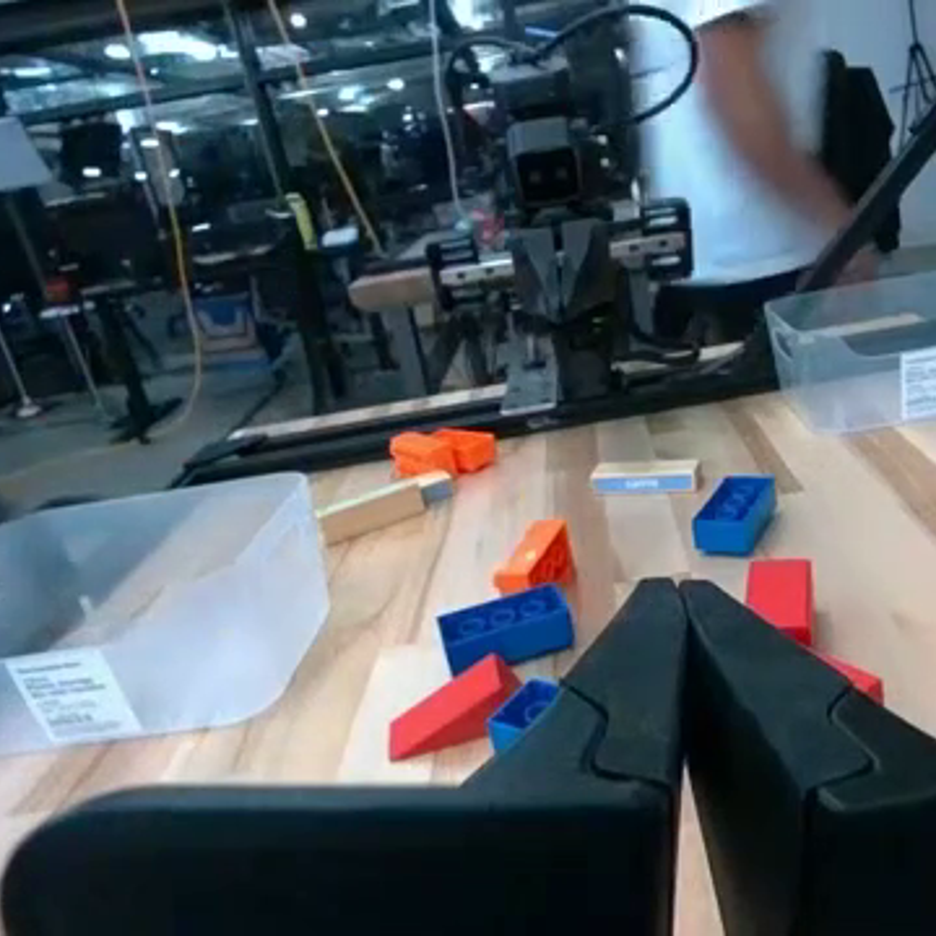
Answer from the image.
### What's the image-vertical offset of the blue block at <516, 625> from the gripper's line in the wrist camera, in mm? A rough figure will do.
131 mm down.

### Give me the in-plane correction for aiming the gripper at the red block at <451, 713>. Measure in mm. A rough figure will do.
68 mm left, 147 mm down.

### What's the distance from my viewpoint to the red block at <451, 713>, in mm? A rough figure will do.
335 mm.

### Along the tool's pointing axis, how far past the tip is the blue block at <516, 625>, in mm? A rough figure will do.
227 mm.

